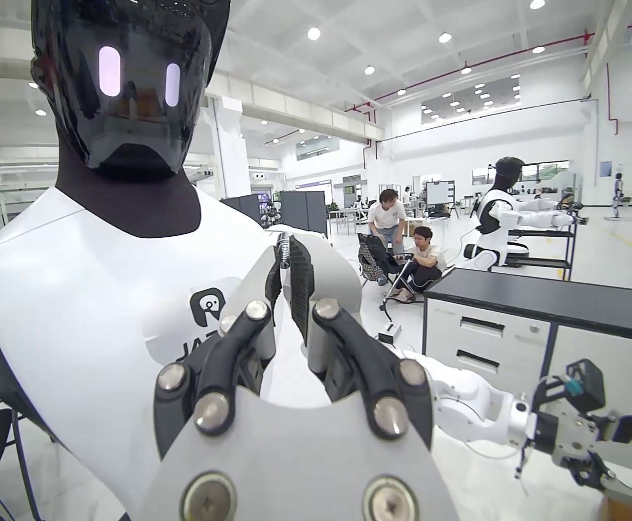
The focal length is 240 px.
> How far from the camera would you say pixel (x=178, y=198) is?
about 27.2 cm
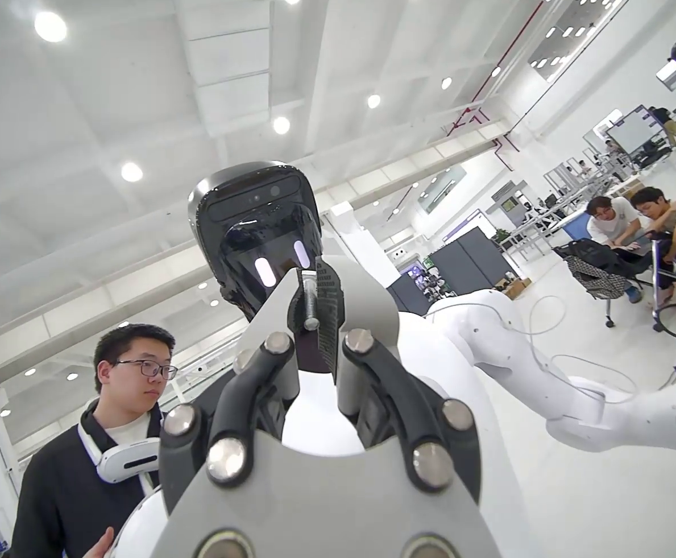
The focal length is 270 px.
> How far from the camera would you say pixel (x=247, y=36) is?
about 305.8 cm
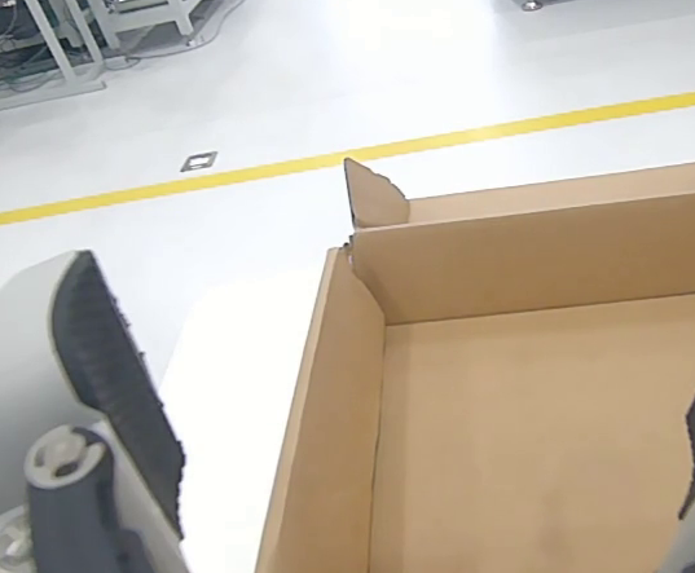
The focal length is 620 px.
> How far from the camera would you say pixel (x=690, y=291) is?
about 36.0 cm
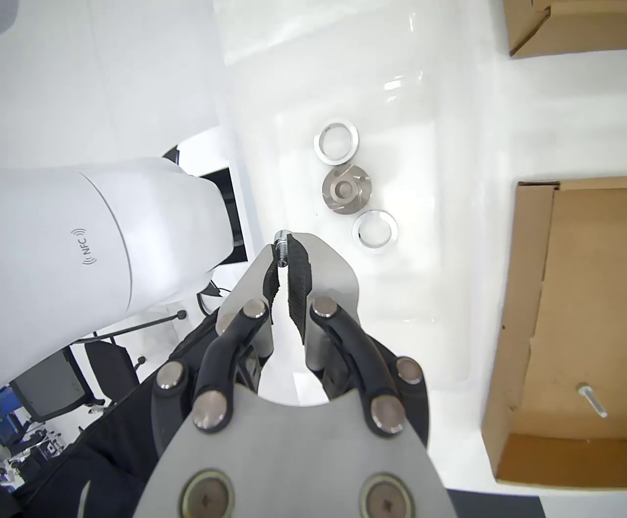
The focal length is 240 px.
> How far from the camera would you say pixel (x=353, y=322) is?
about 8.2 cm
